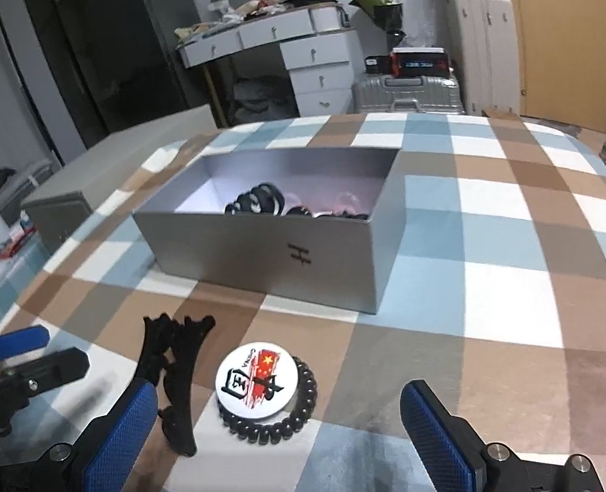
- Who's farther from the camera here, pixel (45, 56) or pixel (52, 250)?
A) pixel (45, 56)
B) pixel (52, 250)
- A
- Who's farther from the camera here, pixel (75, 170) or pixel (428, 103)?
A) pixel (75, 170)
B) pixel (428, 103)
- B
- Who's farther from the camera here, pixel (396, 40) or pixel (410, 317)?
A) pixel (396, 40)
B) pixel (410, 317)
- A
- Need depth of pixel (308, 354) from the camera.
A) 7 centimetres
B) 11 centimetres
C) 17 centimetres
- C
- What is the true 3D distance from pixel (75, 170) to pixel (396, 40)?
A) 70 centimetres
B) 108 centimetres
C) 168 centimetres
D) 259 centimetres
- C
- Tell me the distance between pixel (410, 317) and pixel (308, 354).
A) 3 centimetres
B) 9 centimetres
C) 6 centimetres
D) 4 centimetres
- C
